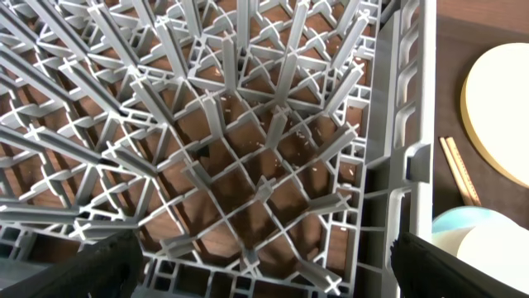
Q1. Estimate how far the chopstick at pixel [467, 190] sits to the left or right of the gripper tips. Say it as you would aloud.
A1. Eight inches right.

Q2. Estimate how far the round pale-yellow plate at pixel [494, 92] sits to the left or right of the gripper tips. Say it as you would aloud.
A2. Ten inches right.

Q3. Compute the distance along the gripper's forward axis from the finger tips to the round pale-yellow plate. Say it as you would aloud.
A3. Nine inches.

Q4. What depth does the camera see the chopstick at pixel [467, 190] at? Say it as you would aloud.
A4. Eleven inches.

